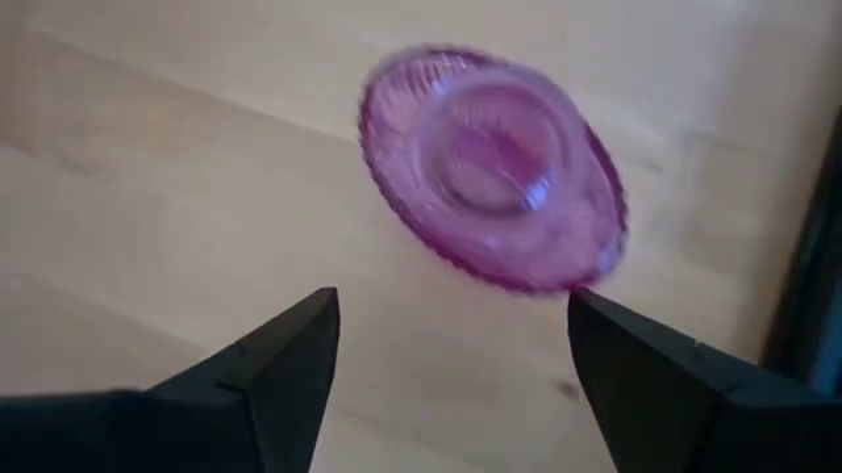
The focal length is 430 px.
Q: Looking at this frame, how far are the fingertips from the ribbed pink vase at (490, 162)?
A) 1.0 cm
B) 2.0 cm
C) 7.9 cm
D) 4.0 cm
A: D
